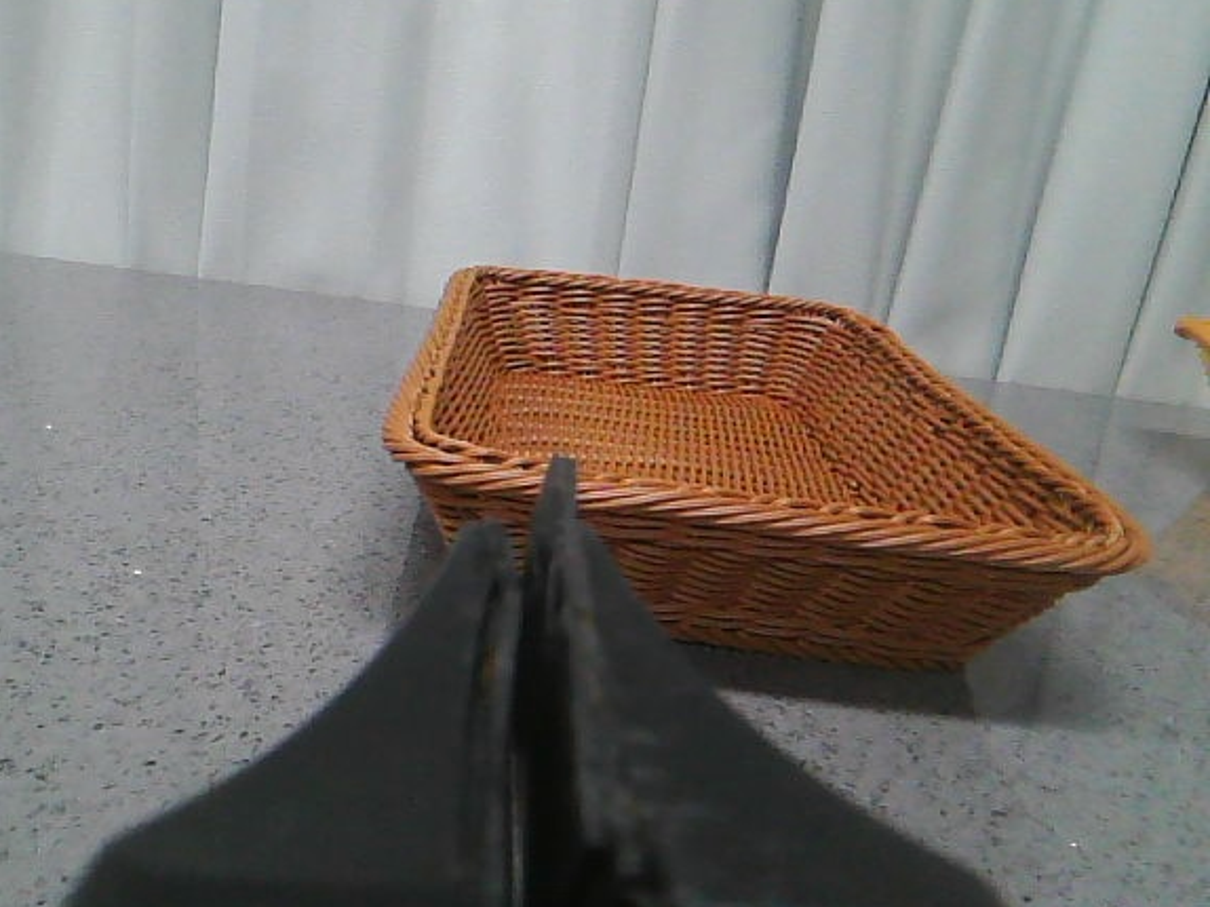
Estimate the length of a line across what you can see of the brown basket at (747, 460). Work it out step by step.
Real span ≈ 23.9 cm
Opposite edges: (385, 425), (1134, 519)
Apparent span = √((1134 - 385)² + (519 - 425)²) = 755 px
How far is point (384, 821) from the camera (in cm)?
6.1
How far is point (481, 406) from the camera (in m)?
0.488
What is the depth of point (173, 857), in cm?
5.5
